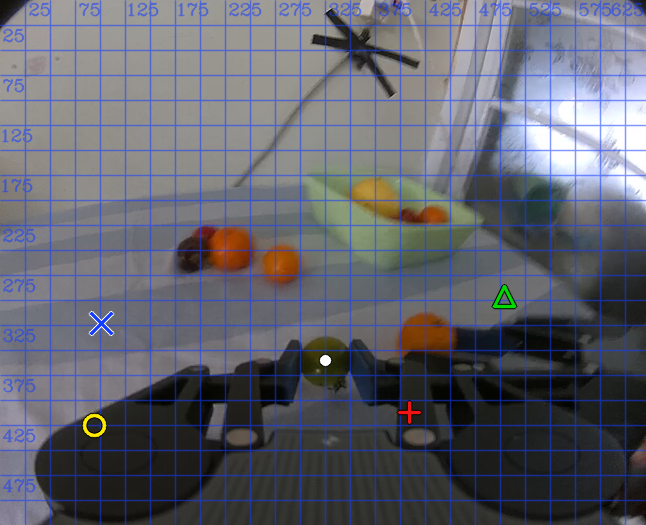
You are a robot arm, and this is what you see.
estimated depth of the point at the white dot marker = 13.3 cm.
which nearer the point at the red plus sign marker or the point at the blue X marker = The point at the red plus sign marker.
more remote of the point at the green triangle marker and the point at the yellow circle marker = The point at the green triangle marker.
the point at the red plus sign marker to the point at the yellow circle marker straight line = 8.2 cm.
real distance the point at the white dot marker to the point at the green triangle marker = 24.4 cm.
